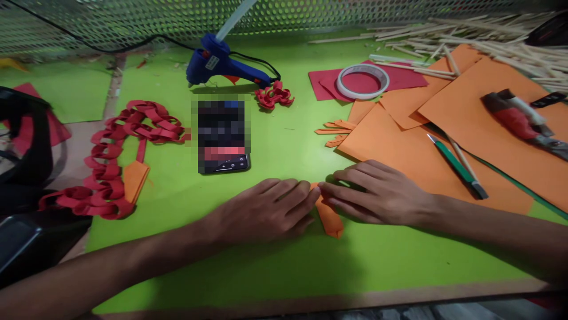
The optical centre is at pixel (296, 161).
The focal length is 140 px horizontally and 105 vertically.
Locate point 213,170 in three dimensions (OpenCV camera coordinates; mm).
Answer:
(-128, 18, 217)

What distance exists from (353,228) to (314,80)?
13.34 inches

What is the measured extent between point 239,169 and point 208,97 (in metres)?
0.18

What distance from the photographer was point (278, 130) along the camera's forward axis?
0.796ft

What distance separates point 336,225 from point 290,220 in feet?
0.27

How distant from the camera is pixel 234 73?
0.728ft

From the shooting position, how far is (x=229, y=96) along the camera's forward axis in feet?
0.82

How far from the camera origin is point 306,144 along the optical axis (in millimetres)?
237

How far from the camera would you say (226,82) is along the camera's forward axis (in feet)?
0.84

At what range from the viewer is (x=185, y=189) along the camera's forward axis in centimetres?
21.6

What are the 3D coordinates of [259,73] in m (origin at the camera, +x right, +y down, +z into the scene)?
(-0.062, -0.195, 0.235)

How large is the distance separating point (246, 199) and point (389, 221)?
169 millimetres

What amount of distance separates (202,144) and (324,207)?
294 mm

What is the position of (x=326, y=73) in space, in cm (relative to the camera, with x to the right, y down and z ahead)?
(5.8, -22.6, 27.1)

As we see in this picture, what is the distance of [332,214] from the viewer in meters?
0.20

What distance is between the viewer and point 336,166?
227 mm

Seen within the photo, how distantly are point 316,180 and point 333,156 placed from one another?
0.197ft

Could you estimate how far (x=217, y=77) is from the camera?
26.3cm
